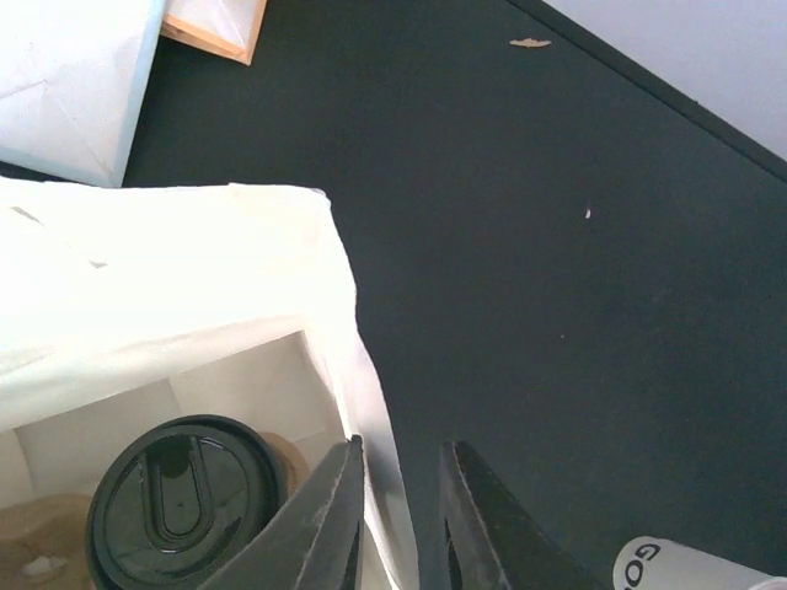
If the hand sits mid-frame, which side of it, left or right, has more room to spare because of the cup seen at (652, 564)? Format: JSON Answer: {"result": "left"}
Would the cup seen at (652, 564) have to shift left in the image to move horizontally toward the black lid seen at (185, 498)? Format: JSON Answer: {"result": "yes"}
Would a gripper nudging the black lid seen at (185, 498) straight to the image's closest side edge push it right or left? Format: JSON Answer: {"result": "left"}
